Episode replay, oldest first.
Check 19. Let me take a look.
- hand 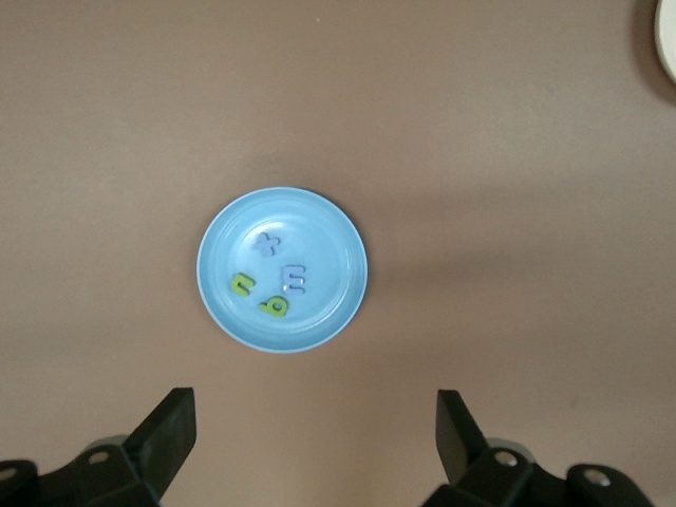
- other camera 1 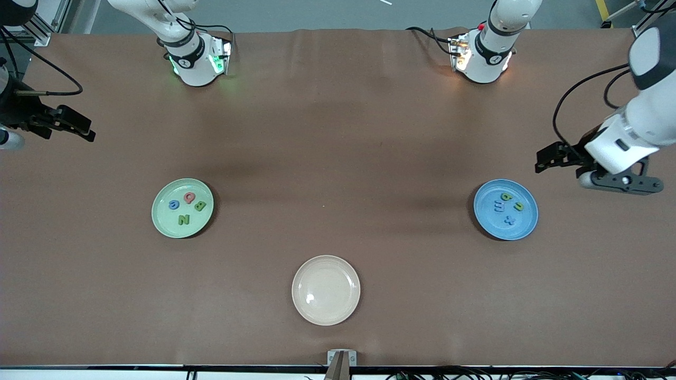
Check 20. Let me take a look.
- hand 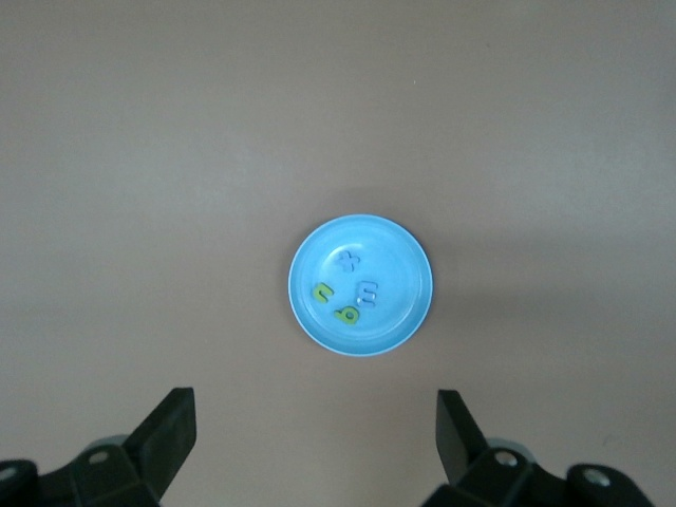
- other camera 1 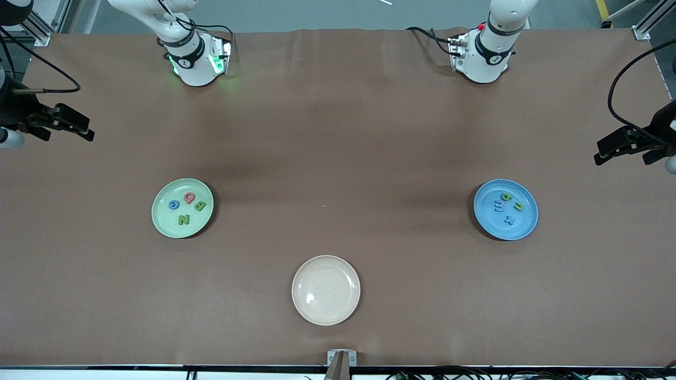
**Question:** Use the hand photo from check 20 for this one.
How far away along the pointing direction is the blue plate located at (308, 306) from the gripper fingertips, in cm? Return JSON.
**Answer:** {"estimate_cm": 42.4}

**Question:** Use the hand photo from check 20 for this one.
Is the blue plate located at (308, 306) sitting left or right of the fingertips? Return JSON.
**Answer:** {"estimate": "left"}

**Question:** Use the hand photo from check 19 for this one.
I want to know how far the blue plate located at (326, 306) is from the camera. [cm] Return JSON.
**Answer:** {"estimate_cm": 51.4}

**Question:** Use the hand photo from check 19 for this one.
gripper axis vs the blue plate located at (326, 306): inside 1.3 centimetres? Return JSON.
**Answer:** {"estimate": false}

